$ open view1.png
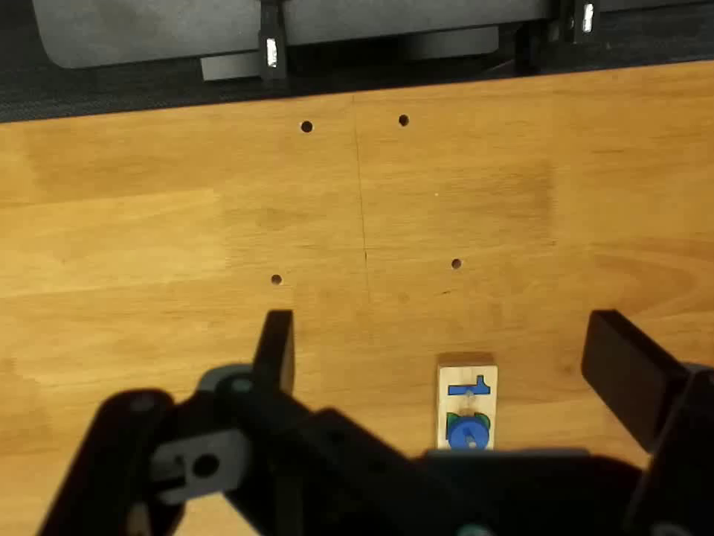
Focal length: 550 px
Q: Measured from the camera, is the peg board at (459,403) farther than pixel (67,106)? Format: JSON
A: {"result": false}
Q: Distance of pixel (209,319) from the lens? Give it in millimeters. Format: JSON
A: {"result_mm": 484}
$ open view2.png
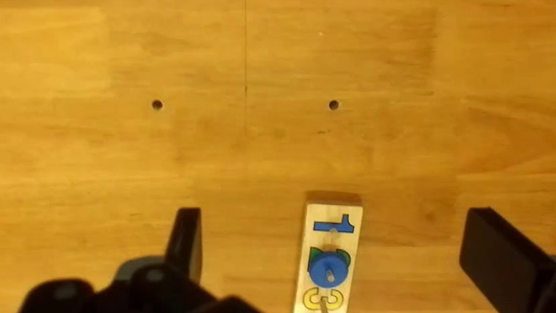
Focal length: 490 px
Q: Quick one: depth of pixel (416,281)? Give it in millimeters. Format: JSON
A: {"result_mm": 506}
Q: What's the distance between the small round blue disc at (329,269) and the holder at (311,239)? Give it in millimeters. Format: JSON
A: {"result_mm": 33}
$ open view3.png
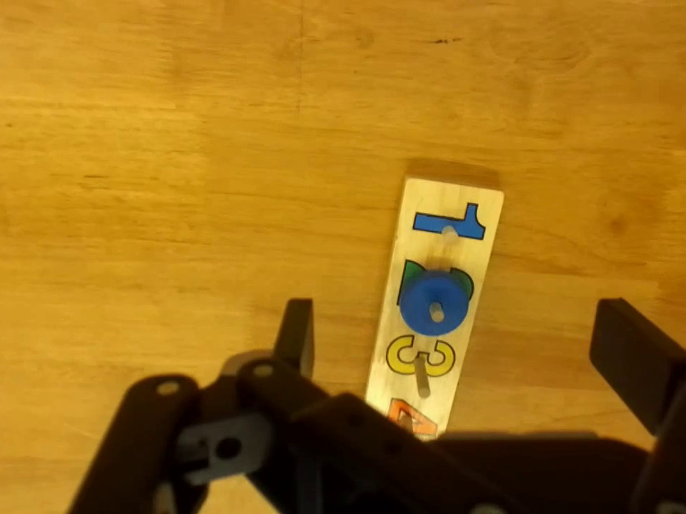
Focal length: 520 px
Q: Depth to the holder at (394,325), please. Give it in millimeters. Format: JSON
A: {"result_mm": 306}
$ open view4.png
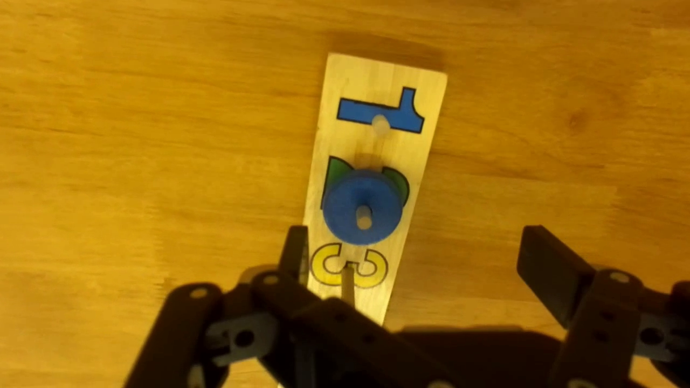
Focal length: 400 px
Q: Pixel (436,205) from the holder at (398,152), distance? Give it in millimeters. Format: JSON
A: {"result_mm": 39}
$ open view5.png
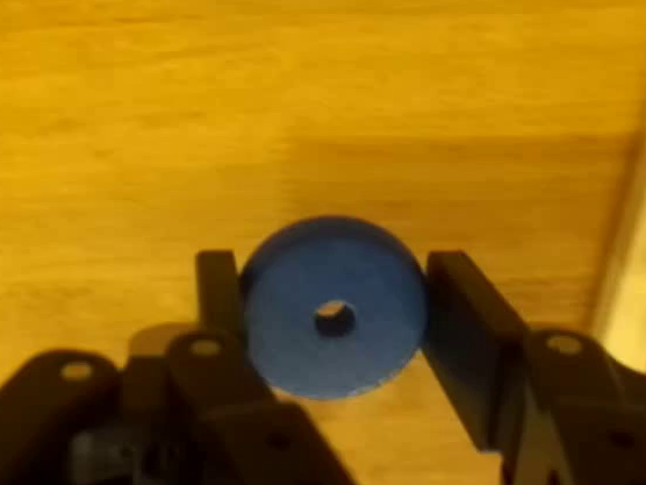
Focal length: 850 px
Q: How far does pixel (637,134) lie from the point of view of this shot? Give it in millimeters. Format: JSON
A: {"result_mm": 258}
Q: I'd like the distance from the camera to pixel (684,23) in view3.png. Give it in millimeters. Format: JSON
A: {"result_mm": 252}
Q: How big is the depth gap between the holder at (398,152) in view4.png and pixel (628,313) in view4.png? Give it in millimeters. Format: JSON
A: {"result_mm": 98}
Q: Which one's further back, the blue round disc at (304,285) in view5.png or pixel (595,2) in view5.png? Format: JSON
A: {"result": "pixel (595,2) in view5.png"}
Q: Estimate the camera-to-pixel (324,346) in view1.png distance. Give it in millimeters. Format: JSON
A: {"result_mm": 494}
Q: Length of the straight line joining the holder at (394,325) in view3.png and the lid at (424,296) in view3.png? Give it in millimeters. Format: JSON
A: {"result_mm": 29}
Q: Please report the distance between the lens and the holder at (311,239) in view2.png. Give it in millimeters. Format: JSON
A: {"result_mm": 476}
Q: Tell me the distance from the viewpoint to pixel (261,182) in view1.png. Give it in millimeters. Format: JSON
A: {"result_mm": 458}
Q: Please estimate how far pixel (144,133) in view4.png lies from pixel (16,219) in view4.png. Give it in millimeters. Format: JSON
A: {"result_mm": 88}
